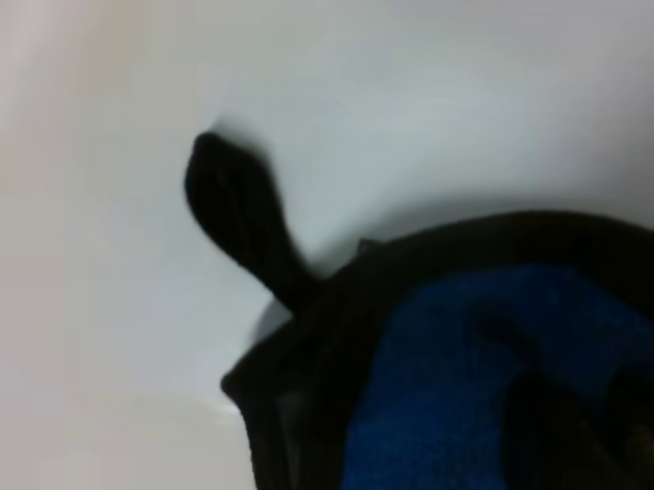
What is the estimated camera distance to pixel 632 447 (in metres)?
0.11

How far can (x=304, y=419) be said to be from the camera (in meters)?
0.12

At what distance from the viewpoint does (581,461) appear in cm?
9.3

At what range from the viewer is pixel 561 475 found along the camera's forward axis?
0.09m

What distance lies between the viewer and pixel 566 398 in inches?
4.44

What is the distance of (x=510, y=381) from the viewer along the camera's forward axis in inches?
4.73

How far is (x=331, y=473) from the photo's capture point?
0.12 metres
